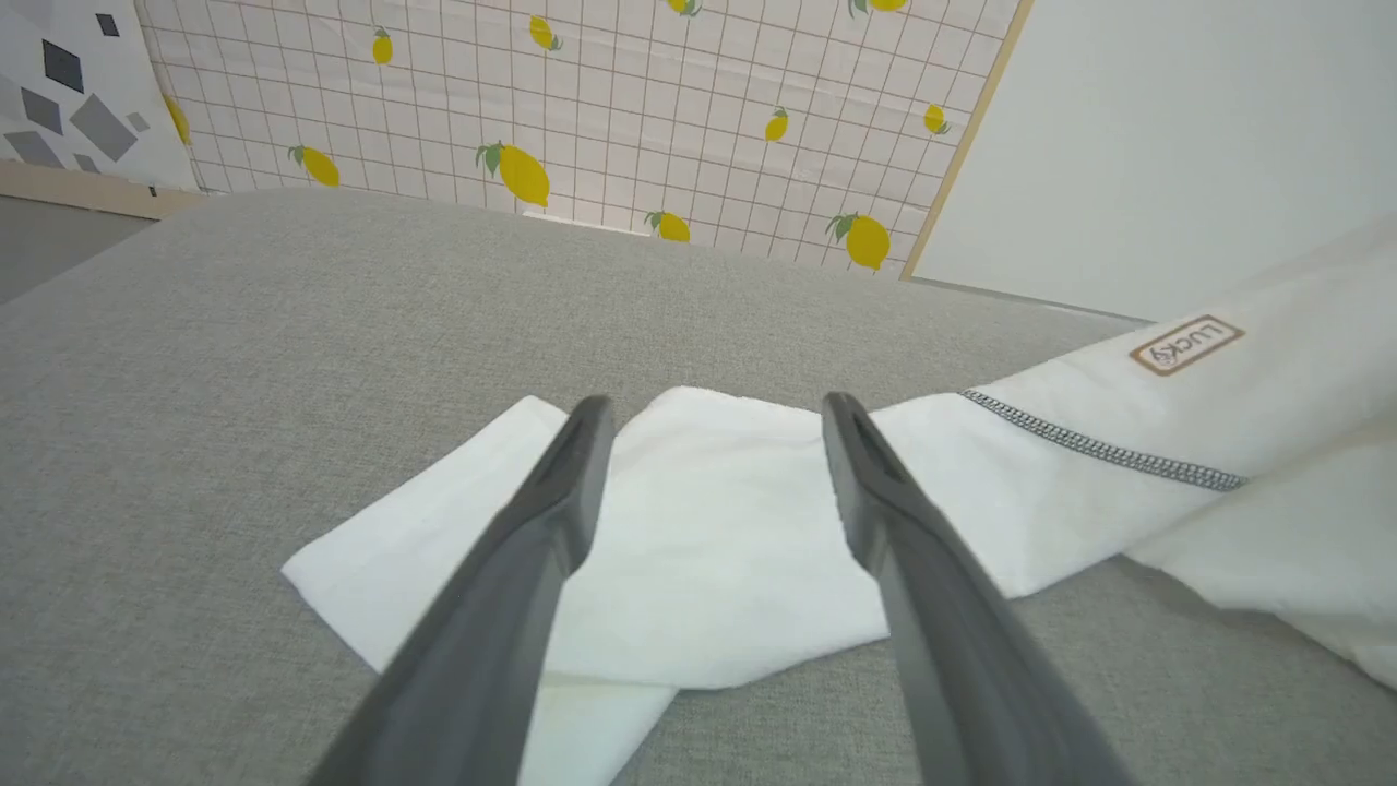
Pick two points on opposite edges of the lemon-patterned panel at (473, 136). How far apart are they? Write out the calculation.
Real size ≈ 125.9 cm
Endpoints: (190, 136), (960, 136)
Size in the image = 960 − 190 = 770 px
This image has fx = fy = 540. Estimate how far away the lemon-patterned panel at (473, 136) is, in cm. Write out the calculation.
Distance = focal length × real size ÷ size in the image = 540 × 125.9 ÷ 770 = 88.3 cm
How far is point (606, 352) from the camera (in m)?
0.296
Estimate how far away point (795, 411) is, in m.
0.266
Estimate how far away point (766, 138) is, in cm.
83.7
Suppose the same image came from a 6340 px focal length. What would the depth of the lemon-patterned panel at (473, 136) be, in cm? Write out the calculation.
Distance = focal length × real size ÷ size in the image = 6340 × 125.9 ÷ 770 = 1036.6 cm
